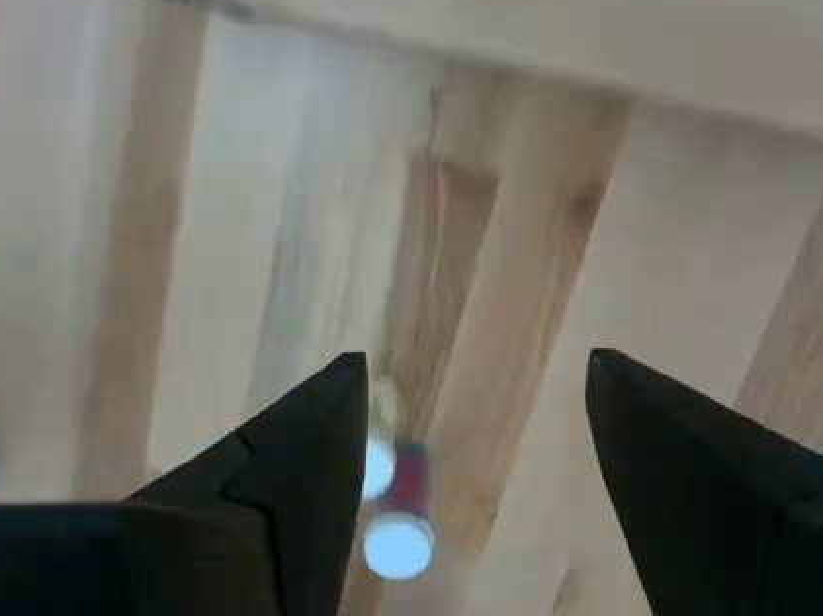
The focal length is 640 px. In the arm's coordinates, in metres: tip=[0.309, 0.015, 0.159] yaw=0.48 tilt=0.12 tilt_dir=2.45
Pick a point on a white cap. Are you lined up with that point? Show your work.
White cap: at (397, 534)
Spot straight below the gripper: (462, 224)
Error right in the image ≈ -0.025 m
Error up in the image ≈ -0.112 m
Image right, in the arm's axes = (cos(yaw), sin(yaw)) = (cos(0.48), sin(0.48)) = (0.887, 0.462)
Image up, in the arm's axes = (-sin(yaw), cos(yaw)) = (-0.462, 0.887)
Move = error right × image right + error up × image up = -0.025 × (0.887, 0.462) + (-0.112) × (-0.462, 0.887) = (0.030, -0.111) m
New position = tip + move = (0.309, 0.015) + (0.030, -0.111) = (0.339, -0.096) m
Length of the move = √(0.030² + (-0.111)²) = 0.115 m
Lined up (within 0.02 m)? 0.115 ≥ 0.02, so no
